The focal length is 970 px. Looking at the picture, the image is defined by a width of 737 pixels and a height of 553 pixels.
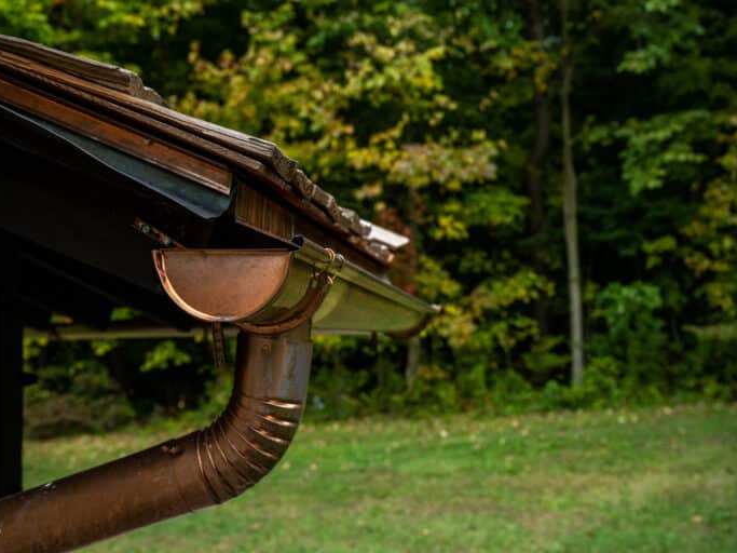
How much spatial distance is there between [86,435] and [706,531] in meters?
8.85

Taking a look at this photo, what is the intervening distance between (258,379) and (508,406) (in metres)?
11.6

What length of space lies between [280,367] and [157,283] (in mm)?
385

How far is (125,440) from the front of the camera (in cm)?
1220

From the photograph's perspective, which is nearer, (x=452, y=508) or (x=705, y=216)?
(x=452, y=508)

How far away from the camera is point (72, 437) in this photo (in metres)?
12.9

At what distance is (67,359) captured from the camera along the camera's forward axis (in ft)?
47.9

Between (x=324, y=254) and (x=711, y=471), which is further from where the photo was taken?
(x=711, y=471)

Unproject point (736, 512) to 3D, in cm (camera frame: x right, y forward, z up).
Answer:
(273, 721, -175)

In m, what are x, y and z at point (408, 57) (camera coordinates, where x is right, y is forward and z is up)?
(0.52, 12.61, 2.85)

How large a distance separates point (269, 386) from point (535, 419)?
35.2ft

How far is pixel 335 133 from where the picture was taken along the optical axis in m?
12.4

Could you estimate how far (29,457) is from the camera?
11100 millimetres

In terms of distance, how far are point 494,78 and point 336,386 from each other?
237 inches

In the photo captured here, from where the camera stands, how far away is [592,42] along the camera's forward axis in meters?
14.6

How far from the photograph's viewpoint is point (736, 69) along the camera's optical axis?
14277 millimetres

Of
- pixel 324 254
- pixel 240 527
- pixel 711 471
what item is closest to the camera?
pixel 324 254

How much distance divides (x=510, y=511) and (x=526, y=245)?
317 inches

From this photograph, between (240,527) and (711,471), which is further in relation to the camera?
(711,471)

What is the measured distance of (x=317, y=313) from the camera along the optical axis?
248cm

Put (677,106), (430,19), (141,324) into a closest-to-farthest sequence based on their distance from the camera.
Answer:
(141,324) → (430,19) → (677,106)

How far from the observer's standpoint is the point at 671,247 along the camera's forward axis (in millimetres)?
14879

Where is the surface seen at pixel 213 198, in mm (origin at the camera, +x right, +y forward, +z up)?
(-292, 1812, 147)
